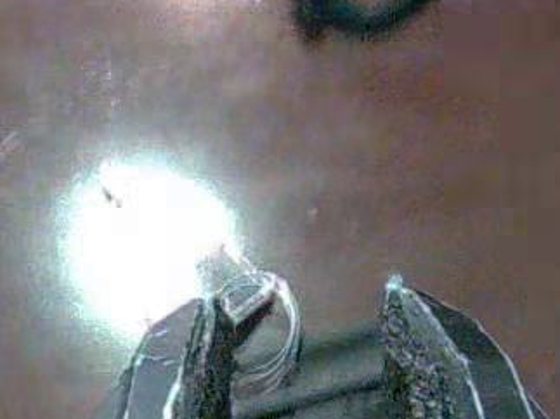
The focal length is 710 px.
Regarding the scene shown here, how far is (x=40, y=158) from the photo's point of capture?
171 millimetres

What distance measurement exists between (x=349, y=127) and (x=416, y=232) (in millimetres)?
33

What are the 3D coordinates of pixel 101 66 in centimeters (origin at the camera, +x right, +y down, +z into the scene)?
(-4.7, -3.8, 18.5)

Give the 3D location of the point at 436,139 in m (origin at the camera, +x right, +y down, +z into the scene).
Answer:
(0.036, -0.016, 0.168)

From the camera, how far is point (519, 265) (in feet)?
0.490

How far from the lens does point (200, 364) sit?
0.090 metres

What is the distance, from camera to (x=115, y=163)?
0.555ft

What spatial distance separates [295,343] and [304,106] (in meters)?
0.063

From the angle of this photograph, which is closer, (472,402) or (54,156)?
(472,402)

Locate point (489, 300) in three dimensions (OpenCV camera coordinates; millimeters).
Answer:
(42, 18, 145)

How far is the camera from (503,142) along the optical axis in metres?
0.166

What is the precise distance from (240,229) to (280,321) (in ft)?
0.081

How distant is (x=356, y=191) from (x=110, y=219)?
0.185 ft

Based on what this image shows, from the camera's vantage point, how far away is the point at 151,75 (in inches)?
7.20

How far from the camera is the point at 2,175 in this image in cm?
16.9

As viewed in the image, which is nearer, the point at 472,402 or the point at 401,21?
the point at 472,402

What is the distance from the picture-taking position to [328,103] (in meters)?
0.176

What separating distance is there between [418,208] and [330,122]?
0.032m

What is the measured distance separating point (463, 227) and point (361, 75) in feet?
0.160

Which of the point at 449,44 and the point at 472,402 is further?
the point at 449,44

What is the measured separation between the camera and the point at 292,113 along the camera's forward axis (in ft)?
0.575
